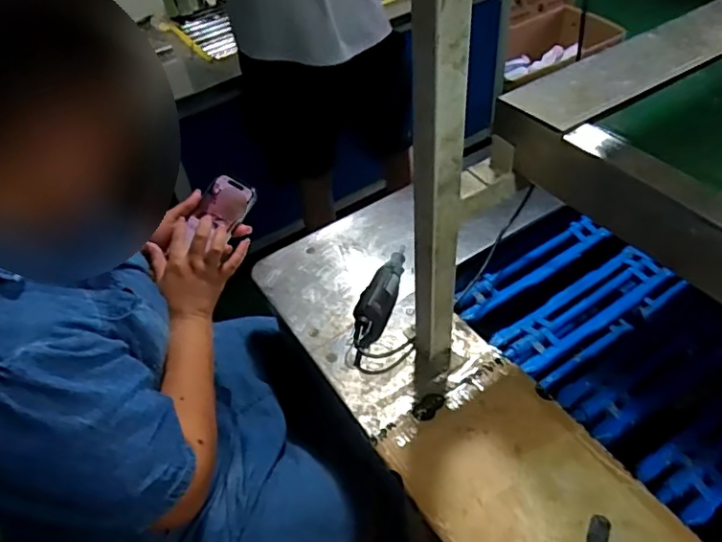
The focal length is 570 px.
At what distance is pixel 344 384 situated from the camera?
86.0cm

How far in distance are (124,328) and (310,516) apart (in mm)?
460

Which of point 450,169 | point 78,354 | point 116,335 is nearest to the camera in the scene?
point 78,354

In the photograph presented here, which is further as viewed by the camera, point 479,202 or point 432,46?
point 479,202

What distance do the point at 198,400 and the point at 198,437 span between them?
0.194ft

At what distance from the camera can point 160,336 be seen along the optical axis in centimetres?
66.8

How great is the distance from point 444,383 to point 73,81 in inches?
24.17

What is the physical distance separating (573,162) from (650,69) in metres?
0.18

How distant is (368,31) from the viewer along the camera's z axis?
1248 millimetres

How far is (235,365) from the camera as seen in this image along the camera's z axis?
104.6 cm

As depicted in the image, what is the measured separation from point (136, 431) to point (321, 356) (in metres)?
0.38

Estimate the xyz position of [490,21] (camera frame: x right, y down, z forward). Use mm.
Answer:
(480, -922, 2095)

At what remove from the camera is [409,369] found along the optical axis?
2.851 feet

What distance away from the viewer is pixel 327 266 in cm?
104.9

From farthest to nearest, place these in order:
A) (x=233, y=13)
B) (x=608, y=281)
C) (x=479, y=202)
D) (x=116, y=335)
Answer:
1. (x=233, y=13)
2. (x=608, y=281)
3. (x=479, y=202)
4. (x=116, y=335)

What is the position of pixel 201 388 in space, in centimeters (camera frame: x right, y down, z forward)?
(-19.6, 14.5, 69.8)

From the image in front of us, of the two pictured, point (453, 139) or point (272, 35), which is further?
point (272, 35)

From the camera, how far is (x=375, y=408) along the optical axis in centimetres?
82.8

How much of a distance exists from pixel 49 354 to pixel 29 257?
0.14 meters

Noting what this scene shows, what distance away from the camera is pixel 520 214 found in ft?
3.62

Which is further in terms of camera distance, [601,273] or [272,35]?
[272,35]

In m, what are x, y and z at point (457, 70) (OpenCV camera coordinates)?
(0.092, -0.191, 0.541)

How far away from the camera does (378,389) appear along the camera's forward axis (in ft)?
2.79
